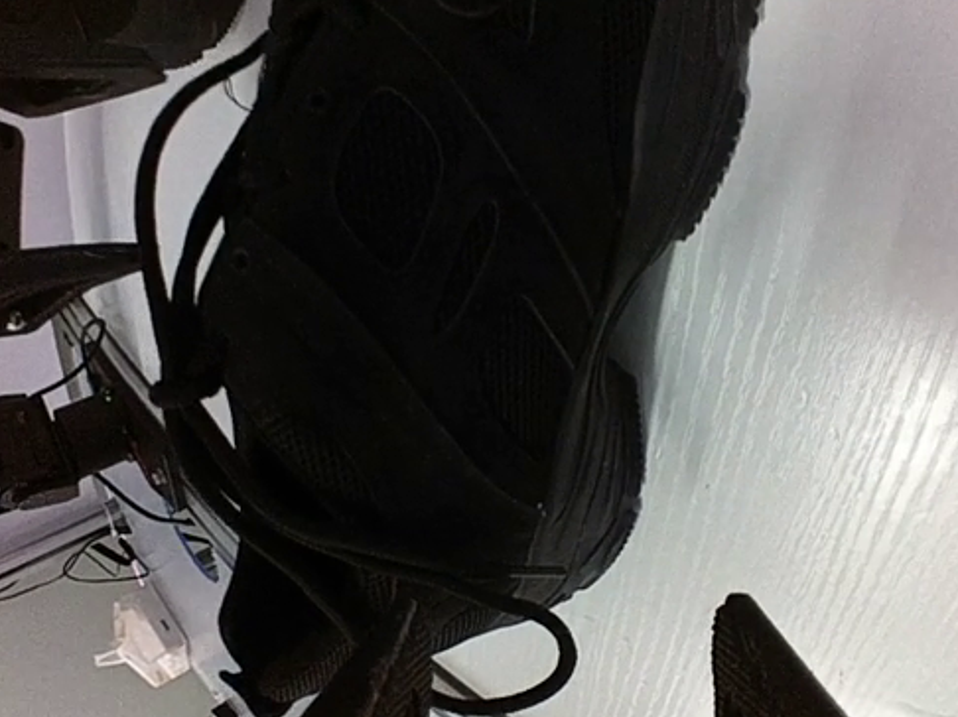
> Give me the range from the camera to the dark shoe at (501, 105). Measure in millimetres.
109 millimeters
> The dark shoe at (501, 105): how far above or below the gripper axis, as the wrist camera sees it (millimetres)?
up 65 millimeters
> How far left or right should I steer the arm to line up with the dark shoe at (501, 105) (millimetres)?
left 14 millimeters
